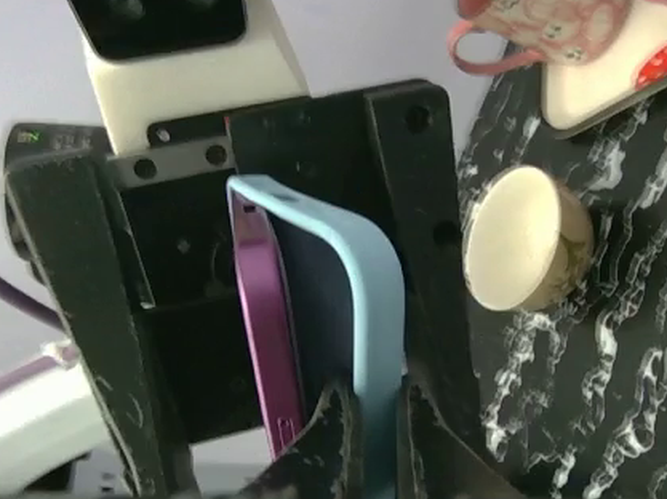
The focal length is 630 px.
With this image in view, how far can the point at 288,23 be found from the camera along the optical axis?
0.67m

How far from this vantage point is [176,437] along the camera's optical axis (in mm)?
181

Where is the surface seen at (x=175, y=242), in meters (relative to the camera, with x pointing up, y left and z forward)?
(0.002, 0.045, 0.186)

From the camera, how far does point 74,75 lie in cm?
64.4

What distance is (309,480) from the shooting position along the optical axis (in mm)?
82

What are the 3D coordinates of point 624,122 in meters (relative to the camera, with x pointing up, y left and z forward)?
(0.102, -0.234, 0.493)

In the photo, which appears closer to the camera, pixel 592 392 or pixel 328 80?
pixel 592 392

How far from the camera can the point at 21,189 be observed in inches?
6.32

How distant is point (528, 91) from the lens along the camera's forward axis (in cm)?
62.2

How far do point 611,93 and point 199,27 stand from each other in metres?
0.43

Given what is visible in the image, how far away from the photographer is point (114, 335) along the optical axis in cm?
15.8

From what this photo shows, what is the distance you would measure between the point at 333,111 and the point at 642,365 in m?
0.35

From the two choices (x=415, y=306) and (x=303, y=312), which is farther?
(x=415, y=306)

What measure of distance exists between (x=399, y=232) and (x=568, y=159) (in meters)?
0.43

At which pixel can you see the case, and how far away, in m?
[351,280], 0.122 m

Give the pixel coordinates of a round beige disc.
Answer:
[528,240]

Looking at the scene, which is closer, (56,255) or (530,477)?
(56,255)

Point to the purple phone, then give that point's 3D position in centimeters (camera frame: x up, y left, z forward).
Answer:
(261, 314), at (-1.4, 1.5, 13.2)

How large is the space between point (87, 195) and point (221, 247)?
4.1cm

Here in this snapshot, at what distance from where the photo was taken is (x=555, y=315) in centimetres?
51.5
